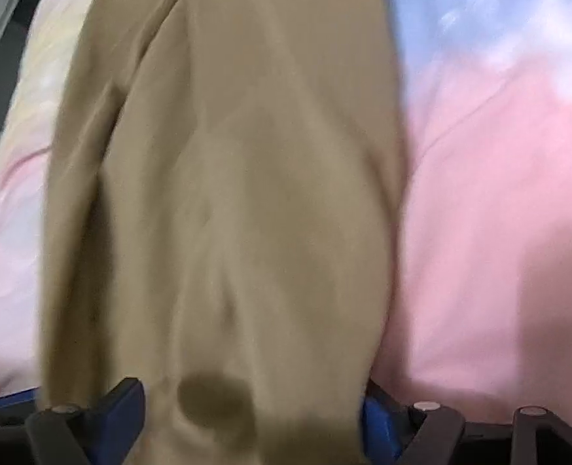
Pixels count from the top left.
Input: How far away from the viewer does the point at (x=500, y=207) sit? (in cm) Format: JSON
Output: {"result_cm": 13.5}
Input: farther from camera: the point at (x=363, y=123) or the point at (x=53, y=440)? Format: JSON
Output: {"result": "point at (x=363, y=123)"}
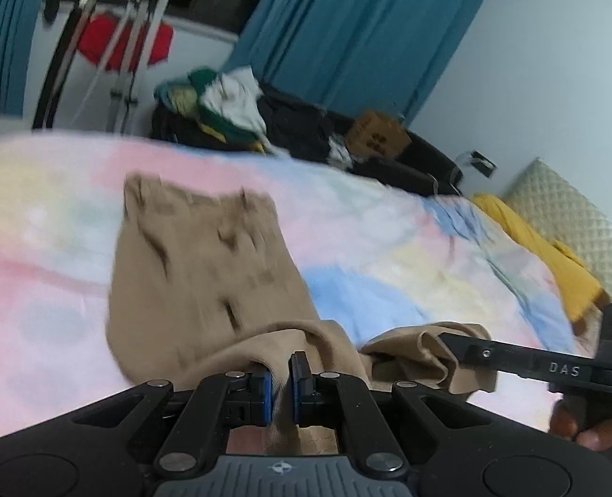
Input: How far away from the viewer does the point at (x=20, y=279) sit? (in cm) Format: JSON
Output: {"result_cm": 30.5}
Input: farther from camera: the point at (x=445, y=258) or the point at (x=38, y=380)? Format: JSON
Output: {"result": "point at (x=445, y=258)"}
